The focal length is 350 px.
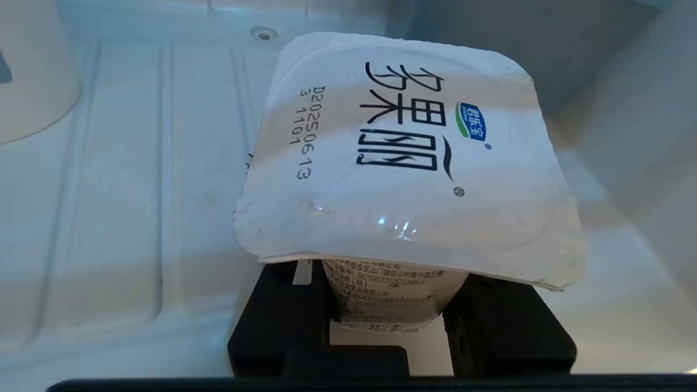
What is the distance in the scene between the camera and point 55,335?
0.089 meters

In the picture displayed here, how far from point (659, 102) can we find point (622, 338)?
9.3cm

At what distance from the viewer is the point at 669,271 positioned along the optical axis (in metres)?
0.140

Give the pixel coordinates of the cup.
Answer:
(403, 157)

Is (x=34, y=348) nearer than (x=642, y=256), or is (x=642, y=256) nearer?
(x=34, y=348)

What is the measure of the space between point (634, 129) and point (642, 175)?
0.063 ft

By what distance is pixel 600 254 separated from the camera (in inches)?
5.51

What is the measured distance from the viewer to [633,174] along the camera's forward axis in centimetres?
14.9

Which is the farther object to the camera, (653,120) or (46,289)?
(653,120)

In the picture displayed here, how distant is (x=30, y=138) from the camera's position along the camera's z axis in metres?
0.113

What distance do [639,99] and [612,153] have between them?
2.3cm

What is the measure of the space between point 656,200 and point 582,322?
2.51 inches

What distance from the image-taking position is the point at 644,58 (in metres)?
0.141

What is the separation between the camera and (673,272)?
140 millimetres

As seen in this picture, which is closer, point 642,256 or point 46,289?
point 46,289

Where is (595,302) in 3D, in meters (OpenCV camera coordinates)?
(0.089, 0.038, 0.129)

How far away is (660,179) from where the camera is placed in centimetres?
14.2

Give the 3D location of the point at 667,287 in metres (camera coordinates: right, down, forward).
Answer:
(0.123, 0.035, 0.138)
